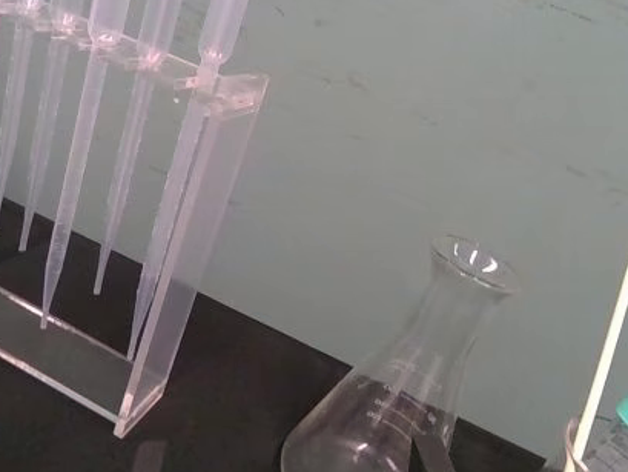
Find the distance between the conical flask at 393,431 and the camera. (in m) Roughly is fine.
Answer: Maybe 0.28 metres.
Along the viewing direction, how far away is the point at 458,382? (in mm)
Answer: Estimated at 283 millimetres.
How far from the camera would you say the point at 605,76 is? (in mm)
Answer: Around 577 millimetres.
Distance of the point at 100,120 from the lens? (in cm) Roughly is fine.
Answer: 69 centimetres, roughly.
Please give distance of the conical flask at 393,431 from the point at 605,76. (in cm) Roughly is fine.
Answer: 44 centimetres or so.
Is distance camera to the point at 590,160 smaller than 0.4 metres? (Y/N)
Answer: N
